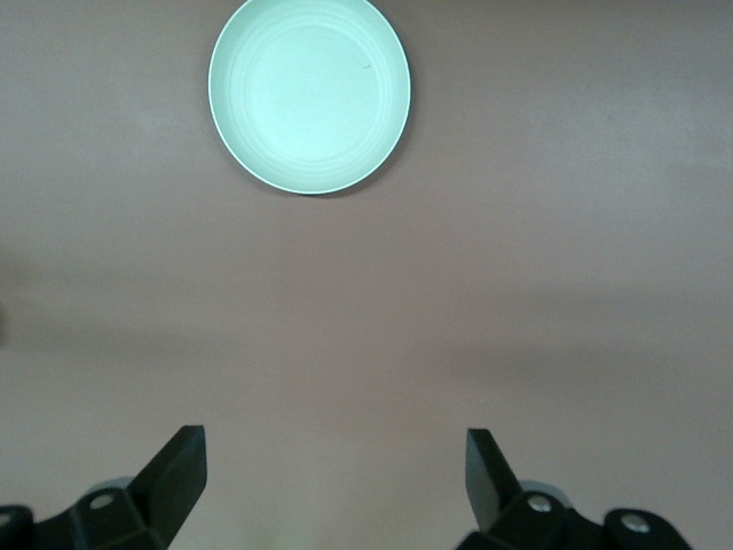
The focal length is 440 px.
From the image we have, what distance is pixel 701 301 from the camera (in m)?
0.560

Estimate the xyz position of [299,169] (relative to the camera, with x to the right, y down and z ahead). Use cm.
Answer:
(-8.4, -12.9, 53.0)

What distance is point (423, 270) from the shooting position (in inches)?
21.97

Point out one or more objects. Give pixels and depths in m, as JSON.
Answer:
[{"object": "green plate", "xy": [310, 94], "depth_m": 0.516}]

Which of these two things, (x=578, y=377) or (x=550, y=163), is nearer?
(x=550, y=163)

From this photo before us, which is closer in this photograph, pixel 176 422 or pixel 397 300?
pixel 397 300

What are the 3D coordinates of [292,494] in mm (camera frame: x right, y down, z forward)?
(-109, 309, 625)

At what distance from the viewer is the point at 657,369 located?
22.75 inches

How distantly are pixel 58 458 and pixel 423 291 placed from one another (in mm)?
565

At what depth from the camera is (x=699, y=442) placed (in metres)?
0.597

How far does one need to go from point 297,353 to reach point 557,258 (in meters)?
0.353

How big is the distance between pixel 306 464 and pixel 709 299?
573 mm

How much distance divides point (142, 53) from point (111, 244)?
0.766ft

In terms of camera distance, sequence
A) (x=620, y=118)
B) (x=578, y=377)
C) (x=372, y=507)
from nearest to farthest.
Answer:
(x=620, y=118) < (x=578, y=377) < (x=372, y=507)

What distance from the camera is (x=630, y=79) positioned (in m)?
0.509

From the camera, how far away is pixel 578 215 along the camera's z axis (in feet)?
1.776

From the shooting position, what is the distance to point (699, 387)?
1.909 ft

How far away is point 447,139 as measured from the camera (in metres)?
0.526
